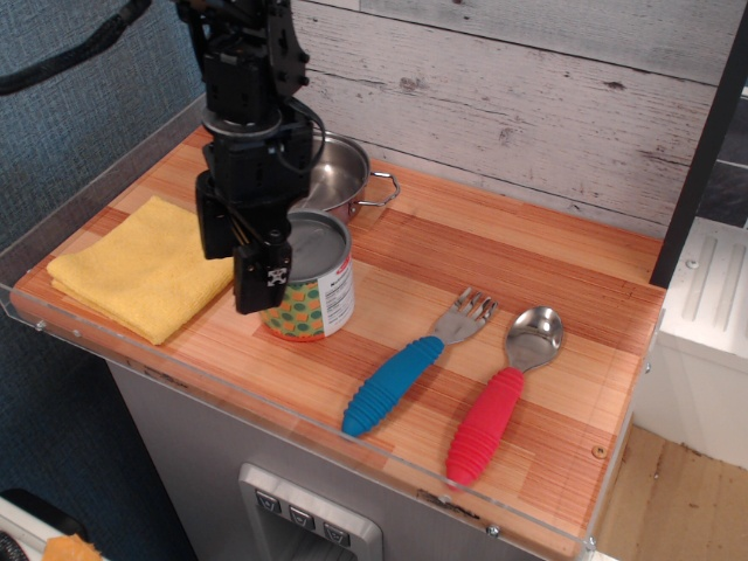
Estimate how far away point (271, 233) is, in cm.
36.0
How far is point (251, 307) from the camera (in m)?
0.40
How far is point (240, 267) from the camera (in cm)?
37.6
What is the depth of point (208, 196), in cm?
41.5
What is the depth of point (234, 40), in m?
0.34
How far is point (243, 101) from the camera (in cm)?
34.2
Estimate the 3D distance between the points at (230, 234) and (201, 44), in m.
0.13
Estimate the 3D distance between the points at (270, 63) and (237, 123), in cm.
3.7
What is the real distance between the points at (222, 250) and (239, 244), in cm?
1.1
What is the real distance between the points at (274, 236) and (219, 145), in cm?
5.8
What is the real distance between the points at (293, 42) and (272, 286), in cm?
13.3
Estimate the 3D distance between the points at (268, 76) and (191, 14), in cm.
4.4
